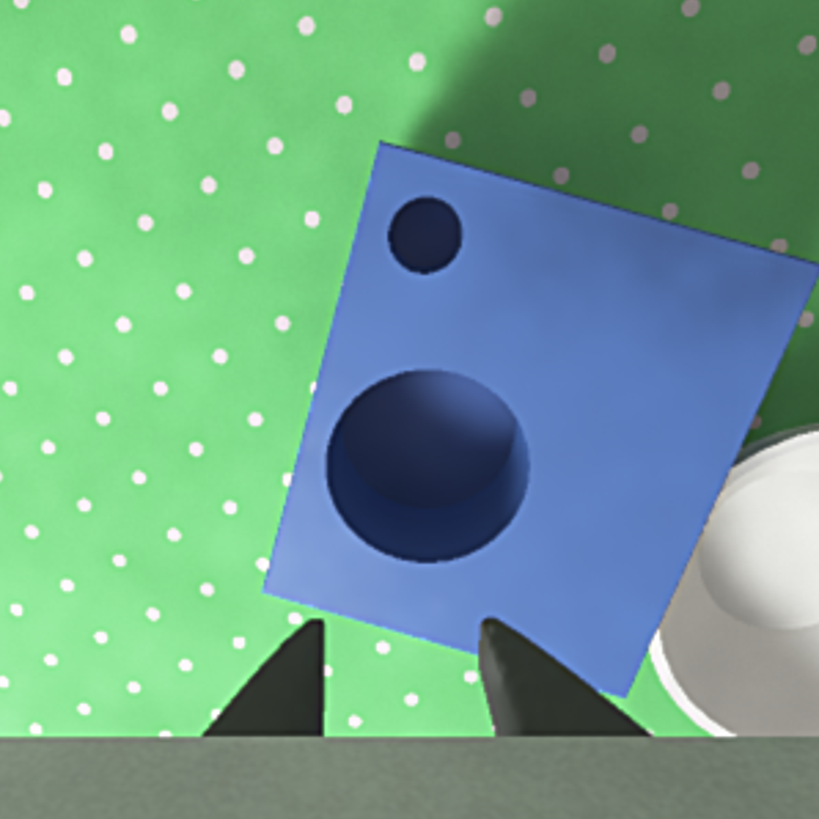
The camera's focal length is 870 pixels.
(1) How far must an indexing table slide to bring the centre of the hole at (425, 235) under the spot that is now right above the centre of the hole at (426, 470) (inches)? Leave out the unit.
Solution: 2
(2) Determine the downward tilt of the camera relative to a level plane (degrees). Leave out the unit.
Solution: 76
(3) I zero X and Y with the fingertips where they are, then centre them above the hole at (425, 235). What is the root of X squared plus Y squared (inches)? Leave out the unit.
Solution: 2
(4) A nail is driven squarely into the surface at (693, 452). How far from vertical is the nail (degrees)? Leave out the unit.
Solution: 0
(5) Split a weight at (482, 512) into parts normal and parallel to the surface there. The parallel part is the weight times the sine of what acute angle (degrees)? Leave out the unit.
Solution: 90
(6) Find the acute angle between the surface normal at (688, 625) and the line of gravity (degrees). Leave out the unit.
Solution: 52
